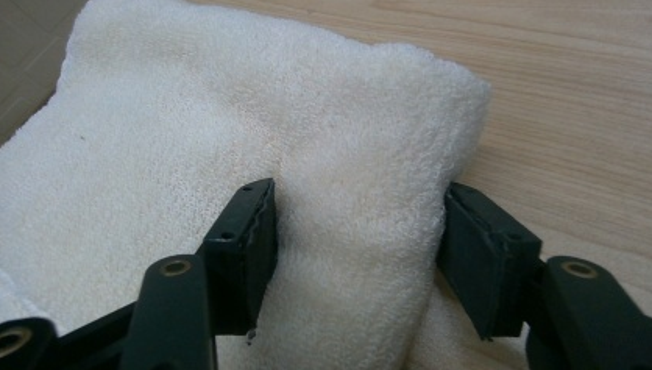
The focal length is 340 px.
The spot at pixel (322, 86) appears at a camera distance of 9.7 centimeters.
The spot at pixel (638, 160) appears at a camera distance of 10.8 centimeters.
The spot at pixel (414, 250) appears at a camera distance of 8.2 centimeters.
The spot at pixel (226, 166) appears at a camera distance of 10.3 centimeters.
